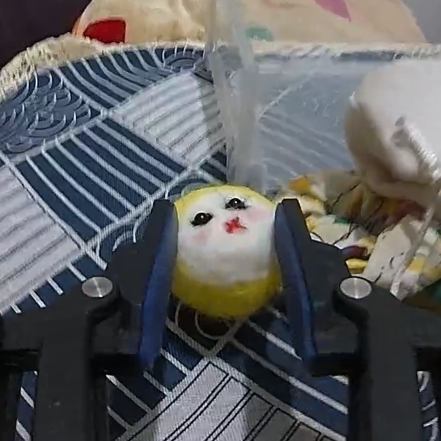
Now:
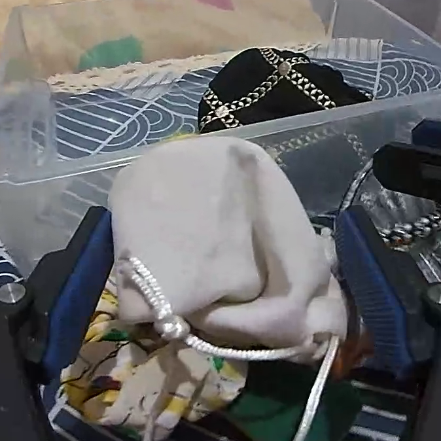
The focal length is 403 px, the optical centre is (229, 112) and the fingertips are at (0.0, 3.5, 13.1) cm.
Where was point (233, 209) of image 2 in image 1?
out of view
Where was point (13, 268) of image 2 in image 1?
[206, 182]
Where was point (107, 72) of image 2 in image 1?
[268, 44]
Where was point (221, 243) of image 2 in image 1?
out of view
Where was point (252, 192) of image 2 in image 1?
out of view
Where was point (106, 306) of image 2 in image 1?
[314, 205]
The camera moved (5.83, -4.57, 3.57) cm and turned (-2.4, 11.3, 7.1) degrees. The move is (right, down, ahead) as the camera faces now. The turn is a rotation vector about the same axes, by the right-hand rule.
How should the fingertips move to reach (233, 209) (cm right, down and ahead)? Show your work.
Same point in image 1: out of view, so can't triangulate
Estimated depth ≈ 11.2 cm
Right of the camera = (x - centre x) · depth / focal length = (233 - 229) · 11.2 / 403 = 0.1 cm
Down from the camera = (y - centre y) · depth / focal length = (209 - 112) · 11.2 / 403 = 2.7 cm
From the fingertips = (right, down, depth) - fingertips = (0.1, 2.7, 11.2) - (0.0, 3.5, 13.1) = (0.1, -0.8, -1.9) cm
Between the fingers? maybe
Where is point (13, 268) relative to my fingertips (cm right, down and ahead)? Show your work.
Same point in image 1: (206, 182)
Lens distortion: too large to triangulate
Estimated depth ≈ 16.8 cm
Right of the camera ≈ -10.7 cm
Down from the camera ≈ 7.7 cm
From the fingertips = (right, down, depth) - fingertips = (-10.7, 7.7, 16.8) - (0.0, 3.5, 13.1) = (-10.7, 4.2, 3.7) cm
Between the fingers? no
